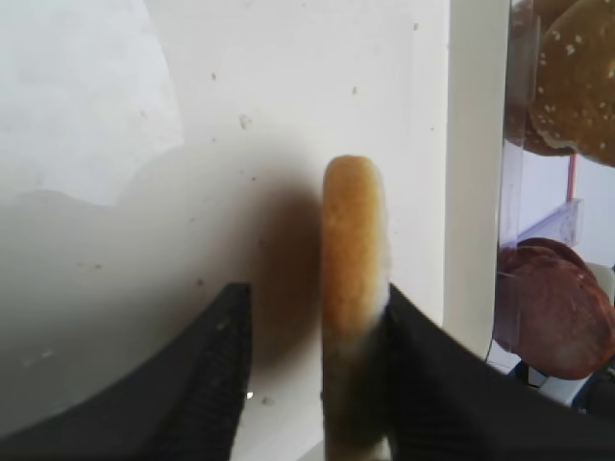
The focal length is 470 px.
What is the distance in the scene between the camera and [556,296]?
234mm

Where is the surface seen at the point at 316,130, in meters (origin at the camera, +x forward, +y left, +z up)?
(0.170, -0.003, 0.028)

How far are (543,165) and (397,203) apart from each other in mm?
176

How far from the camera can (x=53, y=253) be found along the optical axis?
0.12 metres

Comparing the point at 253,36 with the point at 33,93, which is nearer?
the point at 33,93

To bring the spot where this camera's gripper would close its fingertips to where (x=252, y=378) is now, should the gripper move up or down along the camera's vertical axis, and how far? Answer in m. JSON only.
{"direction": "down", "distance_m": 0.032}

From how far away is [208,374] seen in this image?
0.08 metres

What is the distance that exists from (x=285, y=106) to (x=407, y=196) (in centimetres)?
8.4

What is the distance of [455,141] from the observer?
0.759 feet

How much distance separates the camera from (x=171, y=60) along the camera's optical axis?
0.420 feet

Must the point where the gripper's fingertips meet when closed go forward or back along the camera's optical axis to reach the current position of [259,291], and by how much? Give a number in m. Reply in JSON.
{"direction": "forward", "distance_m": 0.042}

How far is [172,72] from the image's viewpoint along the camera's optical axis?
12.9cm

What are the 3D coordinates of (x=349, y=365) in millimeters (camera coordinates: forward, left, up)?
(103, -9, -34)

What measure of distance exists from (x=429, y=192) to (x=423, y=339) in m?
0.15

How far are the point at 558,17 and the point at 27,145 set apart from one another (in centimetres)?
21.9

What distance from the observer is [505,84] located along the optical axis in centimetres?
21.8

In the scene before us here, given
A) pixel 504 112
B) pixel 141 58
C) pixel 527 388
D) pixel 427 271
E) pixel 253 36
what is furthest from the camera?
pixel 427 271

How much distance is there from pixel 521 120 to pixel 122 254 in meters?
0.19

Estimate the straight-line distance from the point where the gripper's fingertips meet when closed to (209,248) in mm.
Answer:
43

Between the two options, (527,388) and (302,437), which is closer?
(527,388)

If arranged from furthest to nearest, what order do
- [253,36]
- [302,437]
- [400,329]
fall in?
1. [302,437]
2. [253,36]
3. [400,329]

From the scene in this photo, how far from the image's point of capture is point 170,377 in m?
0.07

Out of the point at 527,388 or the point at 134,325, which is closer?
the point at 527,388

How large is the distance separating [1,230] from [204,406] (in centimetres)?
6.7

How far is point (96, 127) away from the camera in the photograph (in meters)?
0.12

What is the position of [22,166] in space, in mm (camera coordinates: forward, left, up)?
(108, 65, 9)

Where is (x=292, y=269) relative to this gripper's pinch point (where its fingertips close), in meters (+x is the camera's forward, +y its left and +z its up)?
(0.051, 0.007, 0.005)
